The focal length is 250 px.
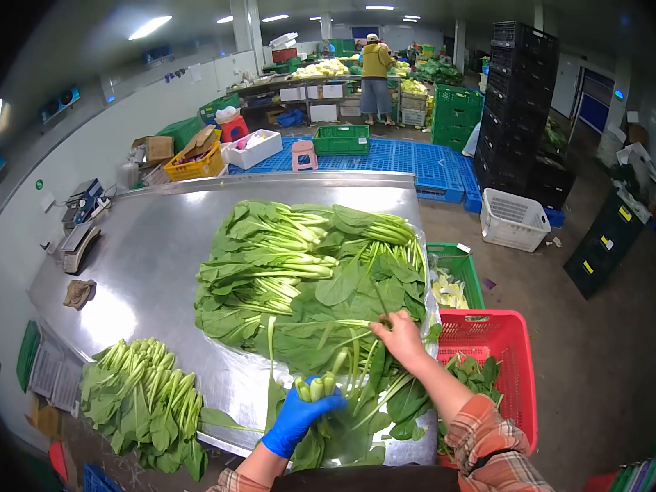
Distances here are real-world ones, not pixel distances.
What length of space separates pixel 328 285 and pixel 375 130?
12.279 feet

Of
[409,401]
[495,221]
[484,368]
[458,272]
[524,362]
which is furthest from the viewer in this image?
[495,221]

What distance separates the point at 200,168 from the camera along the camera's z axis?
6.868 ft

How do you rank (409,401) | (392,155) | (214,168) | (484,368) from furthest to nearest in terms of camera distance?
(392,155)
(214,168)
(484,368)
(409,401)

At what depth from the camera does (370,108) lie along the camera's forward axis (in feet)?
11.18

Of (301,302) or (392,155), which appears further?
(392,155)

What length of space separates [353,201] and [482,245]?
1392mm

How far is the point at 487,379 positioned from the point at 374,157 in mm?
2348

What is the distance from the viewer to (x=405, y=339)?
41.4cm

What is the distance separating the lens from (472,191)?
206.4cm

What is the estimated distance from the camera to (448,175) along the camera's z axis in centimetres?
225.9

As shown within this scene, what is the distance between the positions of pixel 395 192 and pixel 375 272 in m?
0.56

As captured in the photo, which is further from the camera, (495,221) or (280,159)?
(280,159)

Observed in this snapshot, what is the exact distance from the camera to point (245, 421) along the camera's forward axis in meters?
0.48

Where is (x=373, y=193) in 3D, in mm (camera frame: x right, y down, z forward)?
(186, -220, 1024)

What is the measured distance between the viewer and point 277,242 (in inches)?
24.26

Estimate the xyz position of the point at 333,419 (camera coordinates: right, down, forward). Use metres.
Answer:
(0.003, 0.289, 0.349)

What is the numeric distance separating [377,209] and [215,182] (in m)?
0.89

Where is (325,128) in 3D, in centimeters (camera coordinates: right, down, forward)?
(-4.7, -143.1, 285.4)

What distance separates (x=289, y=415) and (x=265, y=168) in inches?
106.55

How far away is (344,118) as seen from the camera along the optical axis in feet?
13.34

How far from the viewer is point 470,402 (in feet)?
0.93

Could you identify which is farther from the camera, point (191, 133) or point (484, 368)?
point (191, 133)
